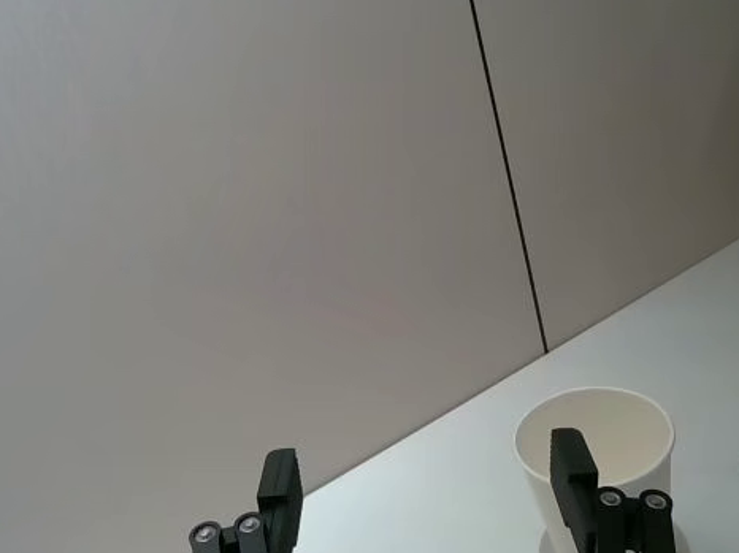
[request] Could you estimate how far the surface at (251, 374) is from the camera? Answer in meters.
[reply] Around 0.508 m.
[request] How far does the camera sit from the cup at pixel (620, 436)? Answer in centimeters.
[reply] Somewhere near 37.2 cm.
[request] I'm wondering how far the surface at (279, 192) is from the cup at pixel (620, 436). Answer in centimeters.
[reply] Around 29.4 cm.
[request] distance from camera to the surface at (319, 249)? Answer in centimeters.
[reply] The depth is 50.9 cm.
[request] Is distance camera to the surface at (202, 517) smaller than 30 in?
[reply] Yes
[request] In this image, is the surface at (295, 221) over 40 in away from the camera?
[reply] No
